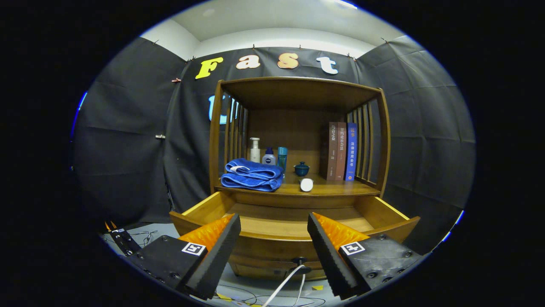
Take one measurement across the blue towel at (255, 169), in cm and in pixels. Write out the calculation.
Actual span: about 17.2 cm
Endpoints: (227, 163), (280, 175)
Apparent span = sqrt((280 - 227)^2 + (175 - 163)^2) = 54 px
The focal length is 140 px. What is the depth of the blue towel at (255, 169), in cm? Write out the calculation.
Distance = focal length * actual span / apparent span = 140 * 17.2 / 54 = 44.6 cm
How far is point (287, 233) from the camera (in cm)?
33.0
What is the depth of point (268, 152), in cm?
61.8
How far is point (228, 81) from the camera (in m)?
0.36
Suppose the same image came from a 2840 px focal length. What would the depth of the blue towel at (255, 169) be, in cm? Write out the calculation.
Distance = focal length * actual span / apparent span = 2840 * 17.2 / 54 = 904.6 cm
